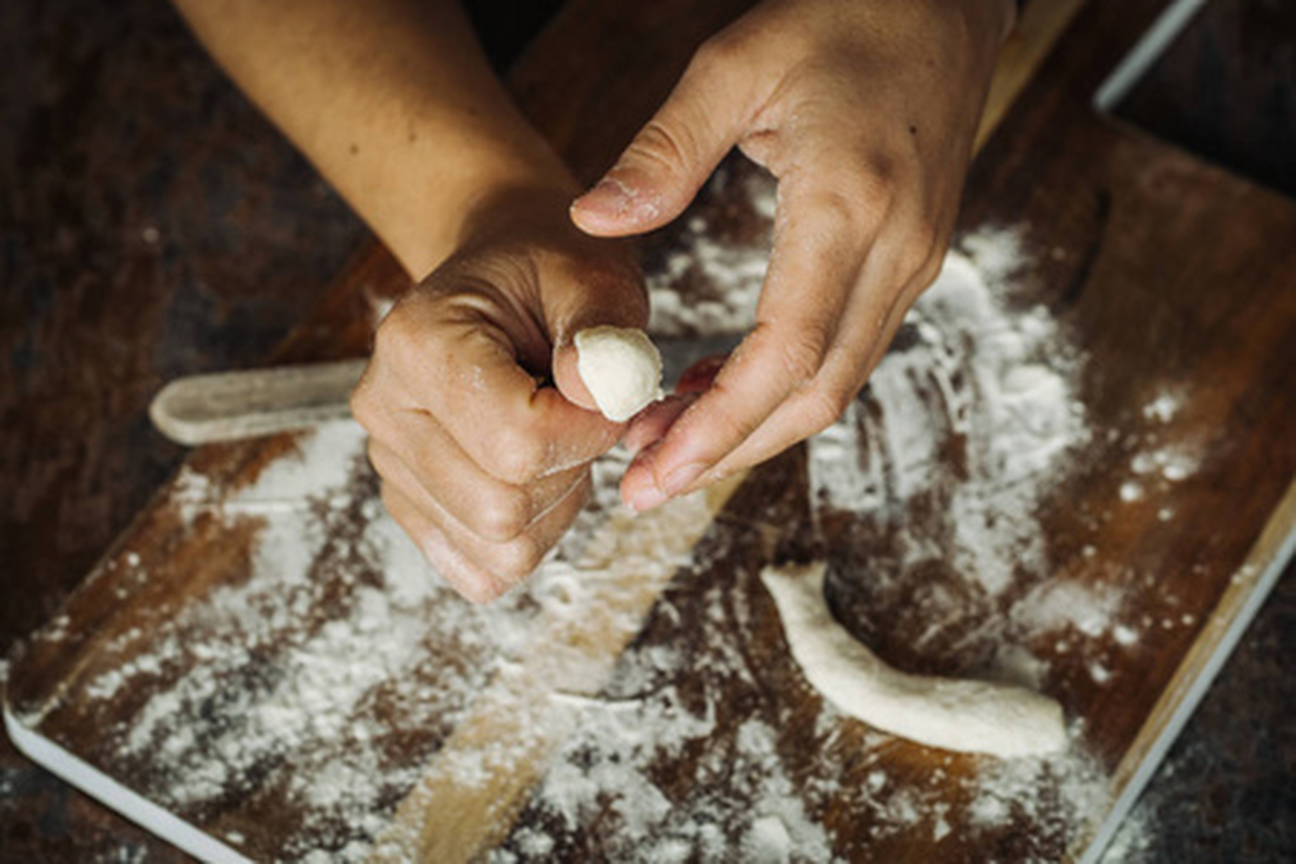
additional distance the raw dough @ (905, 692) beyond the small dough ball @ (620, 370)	98 mm
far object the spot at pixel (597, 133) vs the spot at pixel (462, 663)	the spot at pixel (597, 133)
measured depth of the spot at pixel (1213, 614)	539 mm
